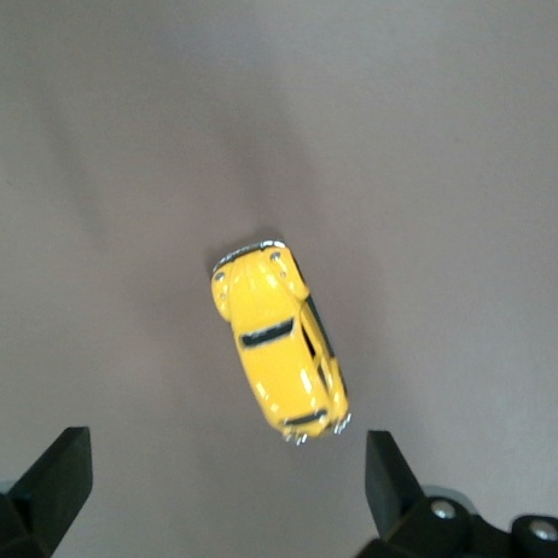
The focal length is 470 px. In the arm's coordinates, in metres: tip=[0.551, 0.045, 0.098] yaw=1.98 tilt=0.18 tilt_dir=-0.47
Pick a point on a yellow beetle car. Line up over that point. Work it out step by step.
Yellow beetle car: pixel (262, 297)
Spot straight below the gripper: (258, 362)
Error right in the picture ≈ 0.001 m
Error up in the picture ≈ 0.031 m
Picture right, in the arm's axes = (cos(yaw), sin(yaw)) = (cos(1.98), sin(1.98)) = (-0.398, 0.917)
Picture up, in the arm's axes = (-sin(yaw), cos(yaw)) = (-0.917, -0.398)
Move = error right × picture right + error up × picture up = 0.001 × (-0.398, 0.917) + 0.031 × (-0.917, -0.398) = (-0.029, -0.011) m
Goal = tip + move = (0.551, 0.045) + (-0.029, -0.011) = (0.522, 0.034) m
Distance to move = √((-0.029)² + (-0.011)²) = 0.031 m
Lined up before the move (within 0.02 m)? 0.031 ≥ 0.02, so no
